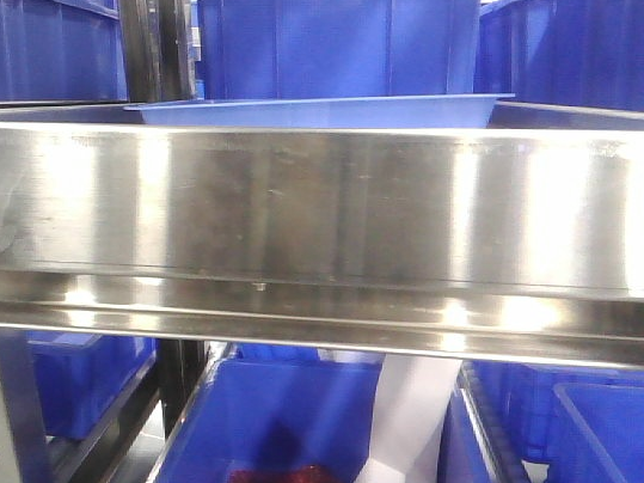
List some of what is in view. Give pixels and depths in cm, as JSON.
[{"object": "blue bin", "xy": [575, 422], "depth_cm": 77.2}]
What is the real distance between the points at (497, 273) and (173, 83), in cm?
91.7
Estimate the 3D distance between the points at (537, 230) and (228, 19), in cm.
58.5
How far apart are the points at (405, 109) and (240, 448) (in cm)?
63.4
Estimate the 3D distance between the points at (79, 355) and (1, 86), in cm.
41.8
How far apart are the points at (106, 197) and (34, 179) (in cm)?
3.6
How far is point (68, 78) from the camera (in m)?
0.915
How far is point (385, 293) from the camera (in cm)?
29.1
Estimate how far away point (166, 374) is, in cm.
128.8
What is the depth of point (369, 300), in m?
0.292
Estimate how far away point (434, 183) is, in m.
0.243
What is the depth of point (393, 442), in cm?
85.3
